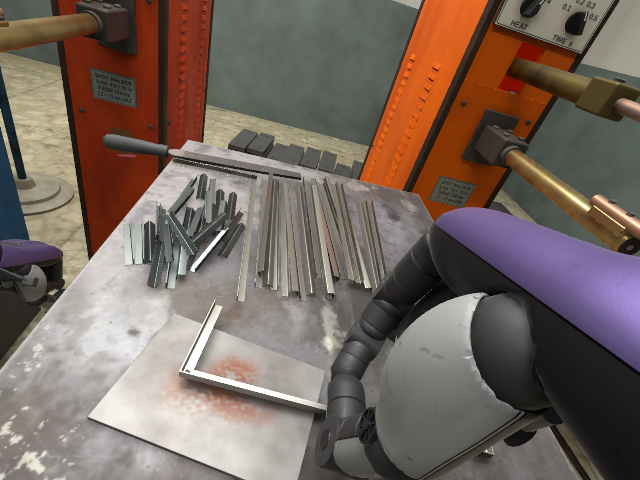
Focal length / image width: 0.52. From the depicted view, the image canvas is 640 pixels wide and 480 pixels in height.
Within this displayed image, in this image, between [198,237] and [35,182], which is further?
[35,182]

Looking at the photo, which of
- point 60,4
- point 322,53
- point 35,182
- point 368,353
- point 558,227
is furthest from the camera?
point 322,53

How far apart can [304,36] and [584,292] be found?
3180 millimetres

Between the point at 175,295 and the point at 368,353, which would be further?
the point at 175,295

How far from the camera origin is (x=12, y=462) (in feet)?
0.725

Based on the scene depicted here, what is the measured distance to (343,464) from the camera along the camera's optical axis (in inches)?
7.44

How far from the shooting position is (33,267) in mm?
711

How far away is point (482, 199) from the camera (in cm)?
98.0

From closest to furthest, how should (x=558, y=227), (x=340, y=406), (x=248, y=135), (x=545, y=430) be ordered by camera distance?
(x=340, y=406)
(x=545, y=430)
(x=248, y=135)
(x=558, y=227)

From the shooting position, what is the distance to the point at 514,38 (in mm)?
748

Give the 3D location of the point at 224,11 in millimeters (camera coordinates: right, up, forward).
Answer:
(-745, 1782, 2678)

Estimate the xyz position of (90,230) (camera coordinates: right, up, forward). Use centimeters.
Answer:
(-78.4, 3.2, 117.4)

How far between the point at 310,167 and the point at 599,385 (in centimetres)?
187.2

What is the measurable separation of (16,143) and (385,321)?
173.3 centimetres

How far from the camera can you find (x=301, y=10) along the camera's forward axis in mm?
2691

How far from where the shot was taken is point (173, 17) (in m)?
0.891

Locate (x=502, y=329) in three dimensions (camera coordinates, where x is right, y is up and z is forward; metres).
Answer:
(0.059, -0.029, 0.111)

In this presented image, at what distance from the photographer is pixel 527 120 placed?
0.851 metres

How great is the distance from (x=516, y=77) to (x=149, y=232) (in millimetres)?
815

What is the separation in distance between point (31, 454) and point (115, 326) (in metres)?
0.109

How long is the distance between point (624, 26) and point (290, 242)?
10.945 ft

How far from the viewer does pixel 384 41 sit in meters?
2.832

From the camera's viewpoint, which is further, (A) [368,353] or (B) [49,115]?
(B) [49,115]
